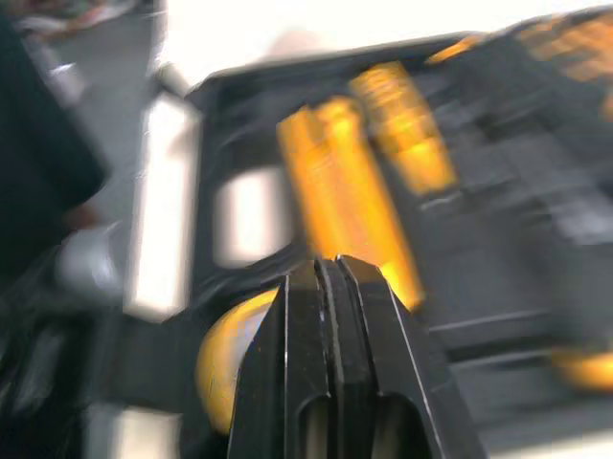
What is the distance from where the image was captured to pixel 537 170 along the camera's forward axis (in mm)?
161

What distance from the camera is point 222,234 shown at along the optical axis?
154 mm

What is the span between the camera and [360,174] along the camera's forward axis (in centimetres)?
17.3

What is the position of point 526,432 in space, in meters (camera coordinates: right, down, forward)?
(0.061, 0.055, 0.102)

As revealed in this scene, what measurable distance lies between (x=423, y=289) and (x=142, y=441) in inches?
4.09

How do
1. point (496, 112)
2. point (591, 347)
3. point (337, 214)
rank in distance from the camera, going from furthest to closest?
point (496, 112), point (337, 214), point (591, 347)

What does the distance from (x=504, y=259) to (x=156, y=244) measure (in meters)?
0.147

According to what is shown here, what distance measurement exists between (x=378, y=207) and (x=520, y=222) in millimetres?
55

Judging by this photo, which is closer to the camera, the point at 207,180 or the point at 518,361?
the point at 518,361

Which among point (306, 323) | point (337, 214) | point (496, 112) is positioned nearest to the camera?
point (306, 323)

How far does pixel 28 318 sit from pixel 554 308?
323 millimetres

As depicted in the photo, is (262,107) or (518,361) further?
(262,107)

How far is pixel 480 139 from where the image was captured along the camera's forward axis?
17.9cm

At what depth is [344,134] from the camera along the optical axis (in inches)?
7.61

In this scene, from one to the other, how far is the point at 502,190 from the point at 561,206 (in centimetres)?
2.2

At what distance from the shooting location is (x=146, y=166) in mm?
215

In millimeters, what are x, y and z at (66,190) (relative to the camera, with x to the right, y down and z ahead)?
(-520, -90, 808)

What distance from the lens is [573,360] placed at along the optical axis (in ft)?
0.371

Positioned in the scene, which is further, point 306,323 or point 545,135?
point 545,135

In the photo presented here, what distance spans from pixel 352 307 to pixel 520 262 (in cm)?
9.4

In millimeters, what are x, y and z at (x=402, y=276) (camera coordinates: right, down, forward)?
(34, 16, 134)

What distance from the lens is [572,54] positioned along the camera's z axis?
0.204 metres

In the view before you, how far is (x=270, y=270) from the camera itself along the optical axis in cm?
13.8
